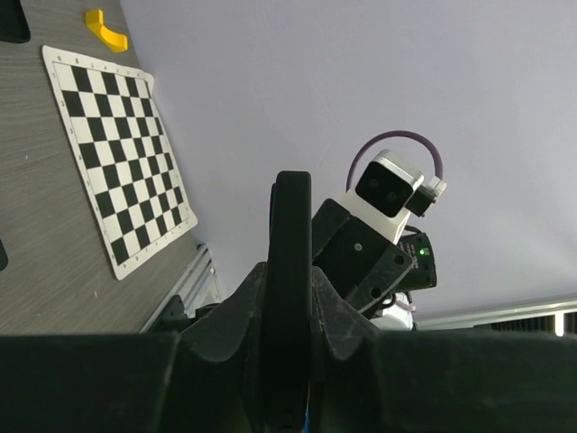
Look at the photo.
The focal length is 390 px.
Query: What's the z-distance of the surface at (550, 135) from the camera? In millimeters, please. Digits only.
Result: 786
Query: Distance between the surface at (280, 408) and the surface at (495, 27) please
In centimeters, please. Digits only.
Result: 84.9
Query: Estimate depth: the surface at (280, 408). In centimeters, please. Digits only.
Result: 9.6
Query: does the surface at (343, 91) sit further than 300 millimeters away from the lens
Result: Yes.
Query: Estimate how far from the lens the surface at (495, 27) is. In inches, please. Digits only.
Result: 28.7
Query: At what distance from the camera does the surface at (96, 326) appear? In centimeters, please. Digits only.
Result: 52.0
